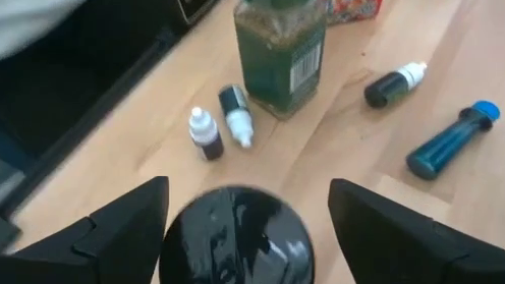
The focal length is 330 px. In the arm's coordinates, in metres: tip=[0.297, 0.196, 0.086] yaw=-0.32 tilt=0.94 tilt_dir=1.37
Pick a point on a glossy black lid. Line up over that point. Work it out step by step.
Glossy black lid: pixel (237, 247)
Going straight down, the gripper lands at: (269, 257)
Error right in the image: about -0.006 m
Error up in the image: about -0.021 m (measured in the arm's xy plane; from this camera angle, the point appears above the landing spot)
Image right, in the arm's axes = (cos(yaw), sin(yaw)) = (cos(-0.32), sin(-0.32)) = (0.949, -0.315)
Image up, in the arm's axes = (-sin(yaw), cos(yaw)) = (0.315, 0.949)
Move = error right * image right + error up * image up = -0.006 * (0.949, -0.315) + (-0.021) * (0.315, 0.949) = (-0.012, -0.018) m
Goal = tip + move = (0.297, 0.196) + (-0.012, -0.018) = (0.285, 0.178) m
Distance to move = sqrt((-0.012)^2 + (-0.018)^2) = 0.022 m
Lined up to begin with (within 0.02 m)? 0.022 >= 0.02, so no
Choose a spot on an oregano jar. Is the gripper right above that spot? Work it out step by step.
Oregano jar: pixel (280, 31)
Going straight down, the gripper lands at: (269, 257)
Error right in the image: about 0.016 m
Error up in the image: about 0.098 m
Image right, in the arm's axes = (cos(yaw), sin(yaw)) = (cos(-0.32), sin(-0.32)) = (0.949, -0.315)
Image up, in the arm's axes = (-sin(yaw), cos(yaw)) = (0.315, 0.949)
Move = error right * image right + error up * image up = 0.016 * (0.949, -0.315) + 0.098 * (0.315, 0.949) = (0.046, 0.088) m
Goal = tip + move = (0.297, 0.196) + (0.046, 0.088) = (0.343, 0.284) m
Distance to move = sqrt(0.046^2 + 0.088^2) = 0.099 m
Lined up (within 0.02 m)? 0.099 >= 0.02, so no
